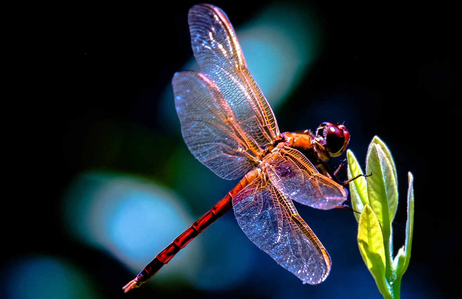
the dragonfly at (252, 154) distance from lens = 6.3 cm.
